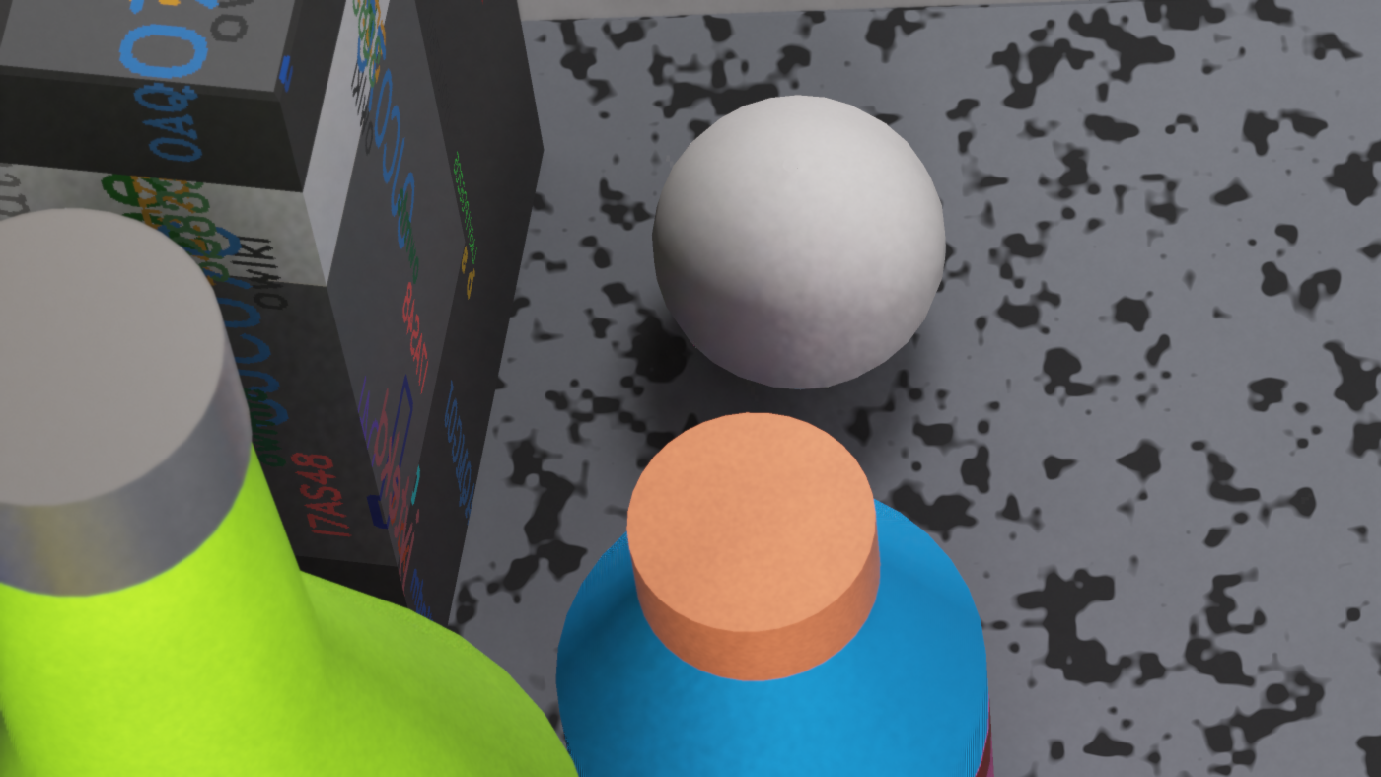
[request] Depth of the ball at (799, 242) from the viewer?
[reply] around 79.3cm
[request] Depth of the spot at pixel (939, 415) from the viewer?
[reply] around 82.3cm
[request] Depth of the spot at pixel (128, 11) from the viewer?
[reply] around 67.3cm
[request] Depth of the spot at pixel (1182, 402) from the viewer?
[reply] around 82.1cm
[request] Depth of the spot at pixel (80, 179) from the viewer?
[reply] around 69.0cm
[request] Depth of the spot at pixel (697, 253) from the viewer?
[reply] around 79.9cm
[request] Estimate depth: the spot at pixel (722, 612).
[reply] around 66.6cm
